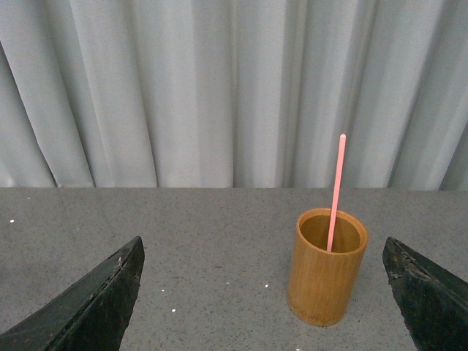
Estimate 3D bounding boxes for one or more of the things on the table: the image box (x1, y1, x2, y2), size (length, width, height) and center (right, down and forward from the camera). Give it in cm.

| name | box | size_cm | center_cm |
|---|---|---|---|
| orange cup | [287, 208, 369, 326] | [7.9, 7.8, 12.8] | [11.3, 12.0, 36.9] |

